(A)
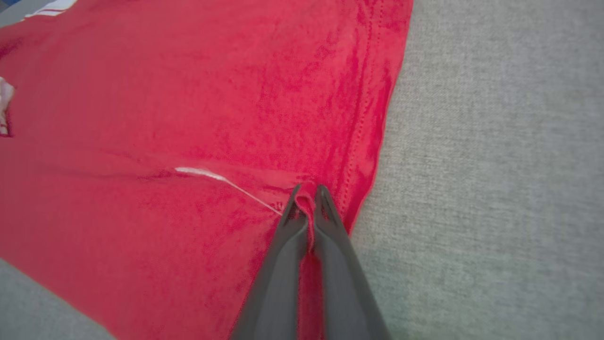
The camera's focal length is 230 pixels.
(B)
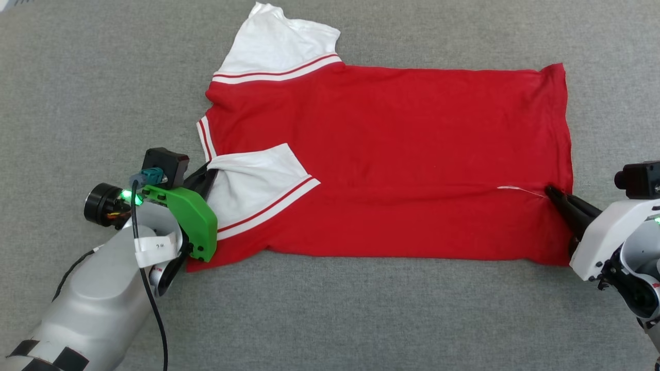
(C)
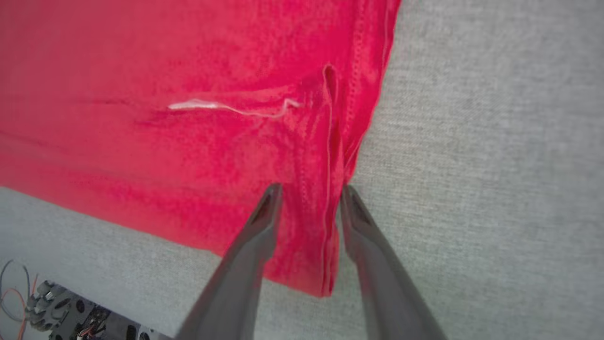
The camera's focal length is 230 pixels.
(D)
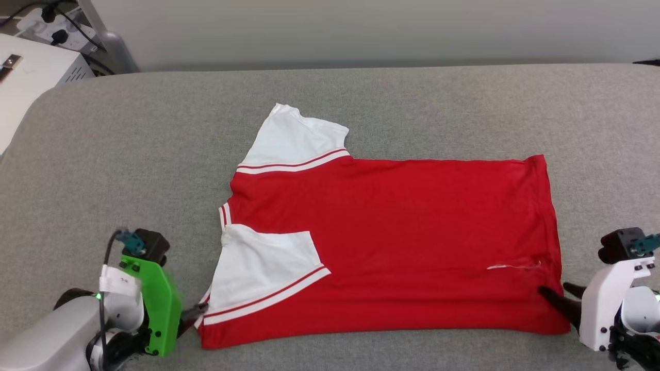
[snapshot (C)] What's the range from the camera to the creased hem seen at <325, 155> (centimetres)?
10.6 cm.

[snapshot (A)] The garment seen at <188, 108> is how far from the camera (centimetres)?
13.6 cm or so.

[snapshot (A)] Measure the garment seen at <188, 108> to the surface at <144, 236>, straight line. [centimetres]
I'd say 7.4 cm.

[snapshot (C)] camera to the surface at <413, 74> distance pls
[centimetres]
Depth: 10.1 cm.

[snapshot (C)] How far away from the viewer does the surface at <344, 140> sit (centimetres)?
Around 10.9 cm.

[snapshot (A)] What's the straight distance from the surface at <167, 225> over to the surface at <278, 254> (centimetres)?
Estimated: 7.9 cm.

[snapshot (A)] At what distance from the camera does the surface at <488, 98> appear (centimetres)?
It's 10.1 cm away.

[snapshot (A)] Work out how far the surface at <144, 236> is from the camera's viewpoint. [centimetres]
Maybe 11.9 cm.

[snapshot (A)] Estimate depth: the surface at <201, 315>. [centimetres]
Around 10.0 cm.

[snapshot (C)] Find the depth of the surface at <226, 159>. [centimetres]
That's 12.6 cm.

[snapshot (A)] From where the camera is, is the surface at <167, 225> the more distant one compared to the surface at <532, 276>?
Yep

